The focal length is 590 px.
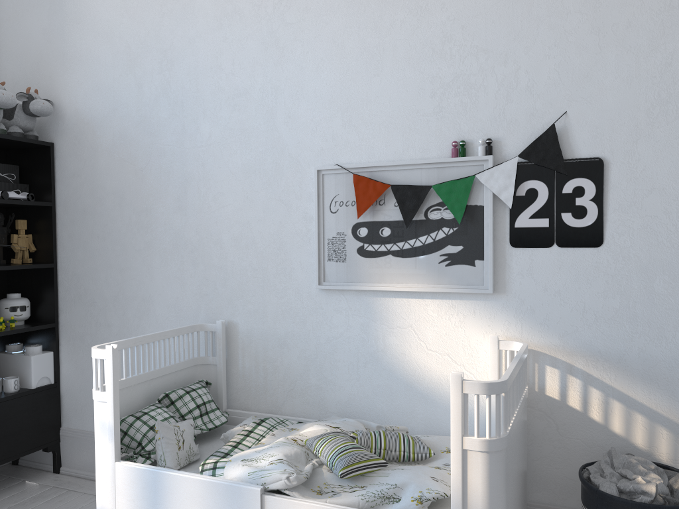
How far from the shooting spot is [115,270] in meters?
2.83

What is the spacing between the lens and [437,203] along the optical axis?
2.18 metres

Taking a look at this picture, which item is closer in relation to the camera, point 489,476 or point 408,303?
point 489,476

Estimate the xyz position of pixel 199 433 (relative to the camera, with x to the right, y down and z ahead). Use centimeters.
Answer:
(-54, 67, 225)

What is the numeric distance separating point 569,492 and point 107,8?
2862 millimetres

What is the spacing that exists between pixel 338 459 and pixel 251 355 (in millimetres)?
885

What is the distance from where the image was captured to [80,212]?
114 inches

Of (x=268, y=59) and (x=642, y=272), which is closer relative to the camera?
(x=642, y=272)

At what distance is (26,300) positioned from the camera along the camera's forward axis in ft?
9.56

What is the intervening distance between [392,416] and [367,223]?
761 millimetres

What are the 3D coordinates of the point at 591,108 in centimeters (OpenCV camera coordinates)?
(85, -51, 198)

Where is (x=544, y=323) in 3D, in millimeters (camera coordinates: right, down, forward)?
(721, 226, 2065)

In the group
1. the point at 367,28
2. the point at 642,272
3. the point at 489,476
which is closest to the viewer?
the point at 489,476

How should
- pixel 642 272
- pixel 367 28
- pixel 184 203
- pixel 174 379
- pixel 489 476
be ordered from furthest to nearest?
pixel 184 203
pixel 174 379
pixel 367 28
pixel 642 272
pixel 489 476

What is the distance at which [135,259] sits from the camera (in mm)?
2777

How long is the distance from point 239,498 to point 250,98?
1583mm

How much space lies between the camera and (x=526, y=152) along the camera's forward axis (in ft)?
6.70

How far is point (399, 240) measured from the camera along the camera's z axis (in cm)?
224

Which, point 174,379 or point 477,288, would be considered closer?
point 477,288

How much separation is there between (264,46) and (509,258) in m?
1.33

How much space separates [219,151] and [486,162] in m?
1.16

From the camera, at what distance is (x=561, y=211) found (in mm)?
2022

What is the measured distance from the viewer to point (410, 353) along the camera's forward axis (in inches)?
89.1
